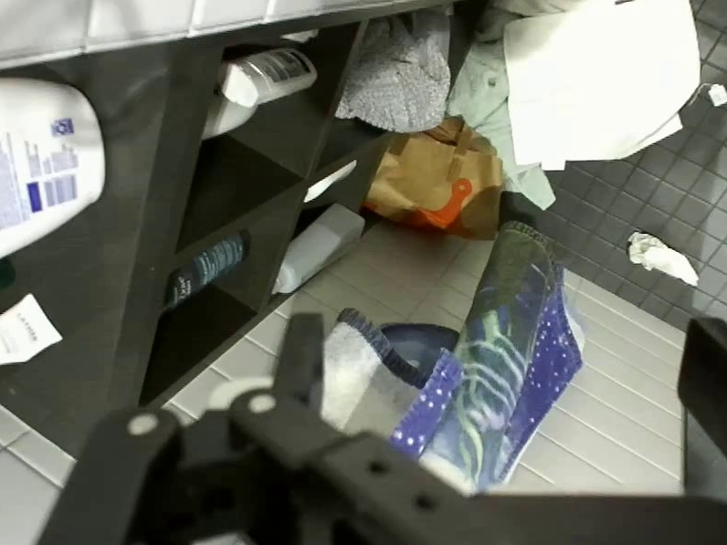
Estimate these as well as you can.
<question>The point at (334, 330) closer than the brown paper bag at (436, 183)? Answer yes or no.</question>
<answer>yes</answer>
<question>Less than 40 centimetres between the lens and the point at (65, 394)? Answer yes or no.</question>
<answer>no</answer>
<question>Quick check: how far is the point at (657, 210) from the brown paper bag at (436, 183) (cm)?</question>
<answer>Approximately 47.1 centimetres.</answer>
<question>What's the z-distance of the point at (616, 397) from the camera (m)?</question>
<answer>The camera is 1.085 metres from the point at (616, 397).</answer>
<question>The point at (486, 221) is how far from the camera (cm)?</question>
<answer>Looks like 110.0 centimetres.</answer>
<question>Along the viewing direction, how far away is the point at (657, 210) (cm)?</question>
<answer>It's roughly 127.3 centimetres from the lens.</answer>
